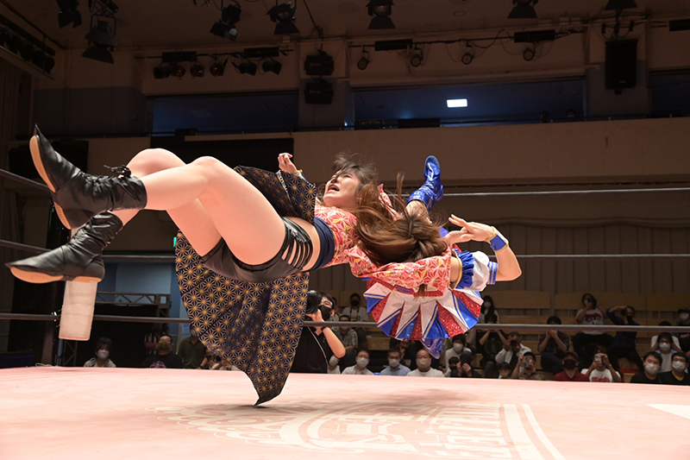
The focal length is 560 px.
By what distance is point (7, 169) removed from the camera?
722 centimetres

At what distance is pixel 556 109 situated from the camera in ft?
28.2

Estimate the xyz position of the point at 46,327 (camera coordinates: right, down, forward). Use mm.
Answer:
(-1244, 406, 2322)

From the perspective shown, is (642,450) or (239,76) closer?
(642,450)

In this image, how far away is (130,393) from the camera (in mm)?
1505

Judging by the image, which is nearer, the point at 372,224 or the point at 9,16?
the point at 372,224

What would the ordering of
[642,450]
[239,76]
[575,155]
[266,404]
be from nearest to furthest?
1. [642,450]
2. [266,404]
3. [575,155]
4. [239,76]

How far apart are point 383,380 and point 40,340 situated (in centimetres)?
578

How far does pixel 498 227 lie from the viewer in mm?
6969

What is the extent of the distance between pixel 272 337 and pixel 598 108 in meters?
6.02

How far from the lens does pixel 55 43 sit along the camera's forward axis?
24.2 ft

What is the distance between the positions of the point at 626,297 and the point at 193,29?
6130 millimetres

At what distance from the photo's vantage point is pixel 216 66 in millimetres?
7195

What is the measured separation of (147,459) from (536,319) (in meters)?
6.04

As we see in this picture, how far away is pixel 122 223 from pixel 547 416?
103 centimetres

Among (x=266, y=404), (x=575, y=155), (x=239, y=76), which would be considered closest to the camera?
(x=266, y=404)

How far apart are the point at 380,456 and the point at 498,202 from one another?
20.7 ft

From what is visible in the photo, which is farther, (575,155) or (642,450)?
(575,155)

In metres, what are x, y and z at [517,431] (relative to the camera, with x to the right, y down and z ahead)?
(0.32, 0.38, 1.05)

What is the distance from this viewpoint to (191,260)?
1493 millimetres

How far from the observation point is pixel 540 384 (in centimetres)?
198

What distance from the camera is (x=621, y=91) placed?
628cm

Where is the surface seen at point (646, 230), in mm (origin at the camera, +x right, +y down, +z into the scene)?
(3568, 10, 6605)
